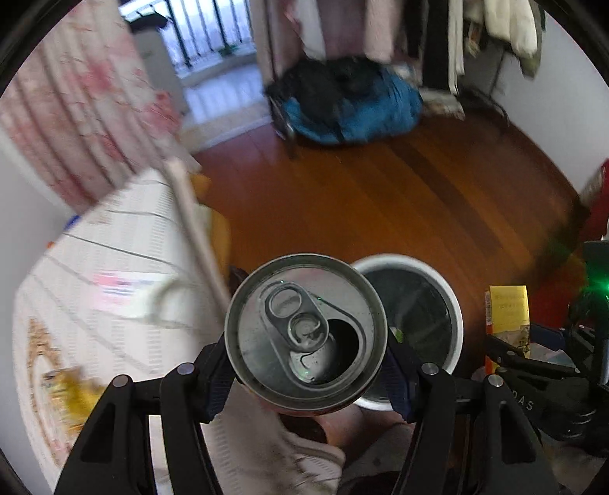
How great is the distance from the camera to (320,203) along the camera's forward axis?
803 millimetres

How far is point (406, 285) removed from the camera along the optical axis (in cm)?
42.4

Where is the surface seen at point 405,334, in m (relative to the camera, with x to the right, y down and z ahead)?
(0.240, 0.204, 0.508)

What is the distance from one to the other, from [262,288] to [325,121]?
2.708 feet

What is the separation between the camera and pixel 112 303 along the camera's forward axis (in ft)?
0.575

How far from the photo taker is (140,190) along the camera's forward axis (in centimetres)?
29.7

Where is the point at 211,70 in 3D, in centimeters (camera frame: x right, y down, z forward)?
(-88.0, -169.9, 169.6)

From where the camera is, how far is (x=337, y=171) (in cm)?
86.9

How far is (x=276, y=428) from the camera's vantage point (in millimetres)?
245

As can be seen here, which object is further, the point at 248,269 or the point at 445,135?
the point at 445,135

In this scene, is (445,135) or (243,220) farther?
(445,135)

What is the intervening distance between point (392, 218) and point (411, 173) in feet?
0.824

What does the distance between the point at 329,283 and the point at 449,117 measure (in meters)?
1.494

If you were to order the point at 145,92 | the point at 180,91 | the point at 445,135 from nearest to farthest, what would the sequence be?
the point at 145,92 → the point at 445,135 → the point at 180,91

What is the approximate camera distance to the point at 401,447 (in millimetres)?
376

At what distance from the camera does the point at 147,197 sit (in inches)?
11.25

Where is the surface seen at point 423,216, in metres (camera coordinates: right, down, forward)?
(0.411, -0.111, 0.749)

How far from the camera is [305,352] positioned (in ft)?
0.244

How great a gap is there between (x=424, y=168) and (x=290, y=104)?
0.591 m

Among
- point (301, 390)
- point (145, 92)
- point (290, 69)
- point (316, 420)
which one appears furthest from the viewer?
point (290, 69)

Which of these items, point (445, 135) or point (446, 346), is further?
point (445, 135)

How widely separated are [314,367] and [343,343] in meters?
0.014

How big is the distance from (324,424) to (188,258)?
0.524 meters
